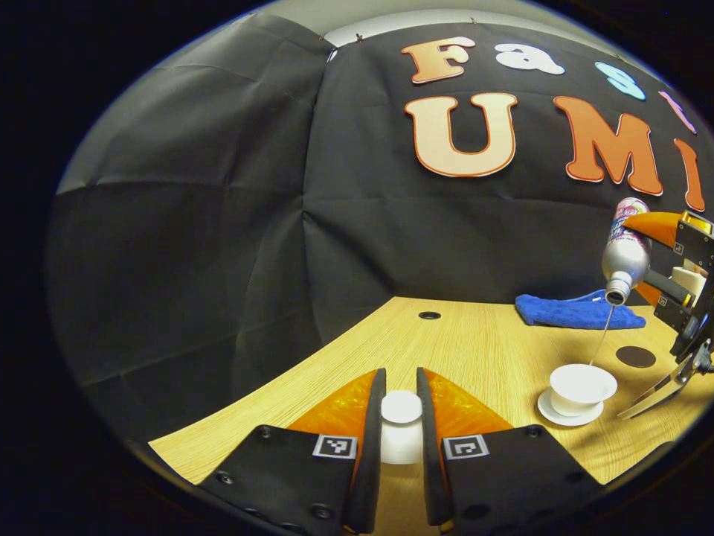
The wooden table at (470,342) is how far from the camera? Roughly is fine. 16 inches.
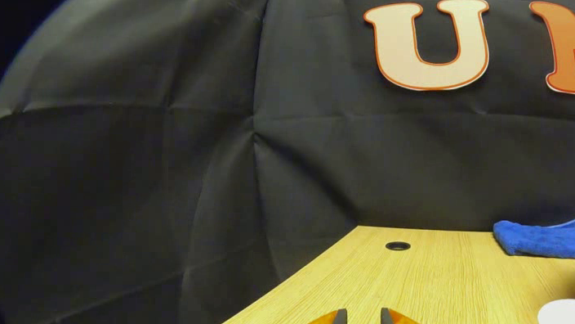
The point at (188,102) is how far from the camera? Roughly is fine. 20 inches.
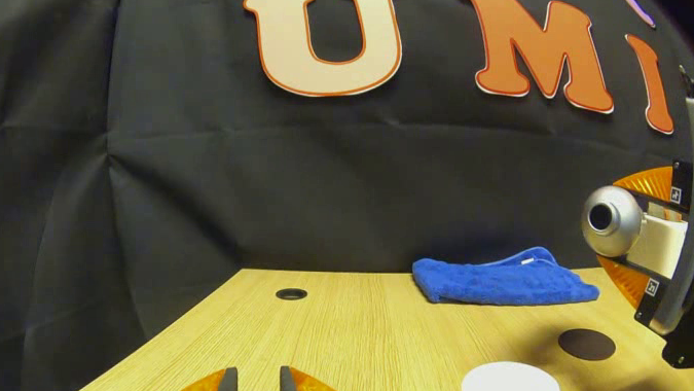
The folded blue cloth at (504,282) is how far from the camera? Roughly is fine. 21 inches.
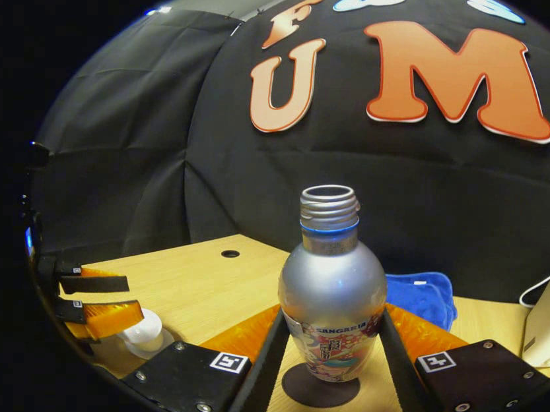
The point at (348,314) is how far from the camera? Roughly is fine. 3 inches.
